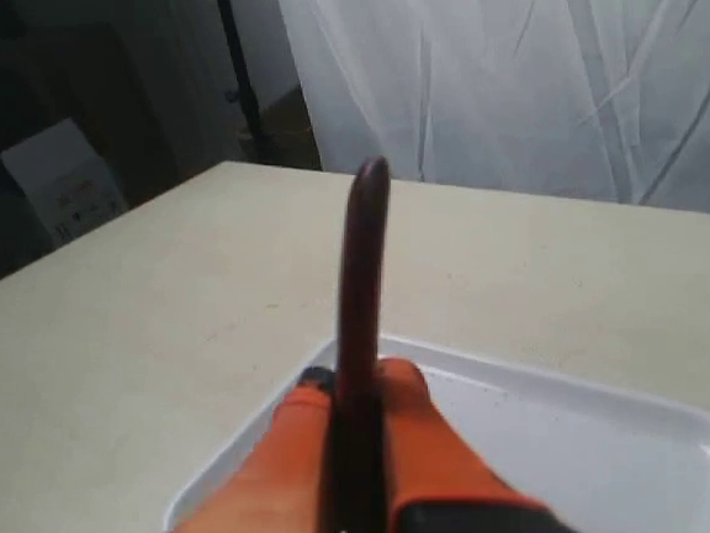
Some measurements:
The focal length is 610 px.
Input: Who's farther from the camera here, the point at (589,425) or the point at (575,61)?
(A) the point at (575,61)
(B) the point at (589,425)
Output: (A) the point at (575,61)
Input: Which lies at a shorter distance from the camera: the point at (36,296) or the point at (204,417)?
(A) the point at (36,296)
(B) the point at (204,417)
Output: (B) the point at (204,417)
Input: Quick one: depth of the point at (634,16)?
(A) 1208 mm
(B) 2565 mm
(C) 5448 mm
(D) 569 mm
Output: (D) 569 mm
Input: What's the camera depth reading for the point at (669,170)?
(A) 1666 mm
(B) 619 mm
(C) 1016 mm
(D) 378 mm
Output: (B) 619 mm
